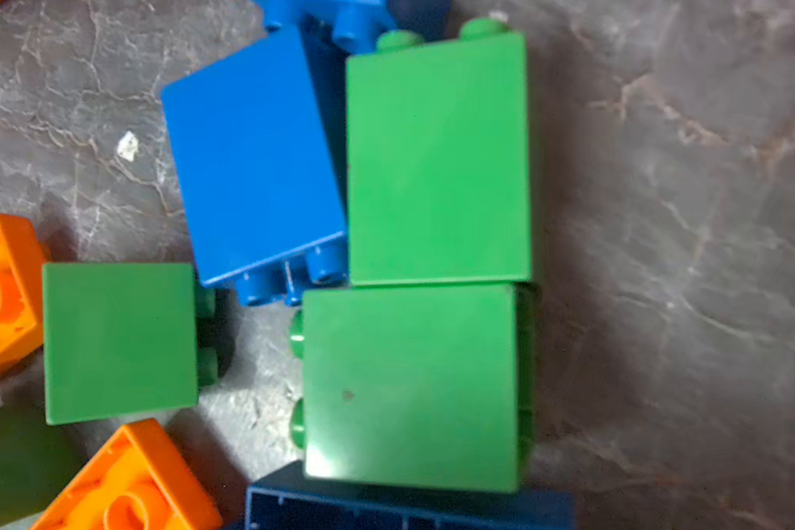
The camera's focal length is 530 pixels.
the green cube near (437, 101) width across: 31 millimetres
depth of the orange lego near (135, 509): 132 millimetres
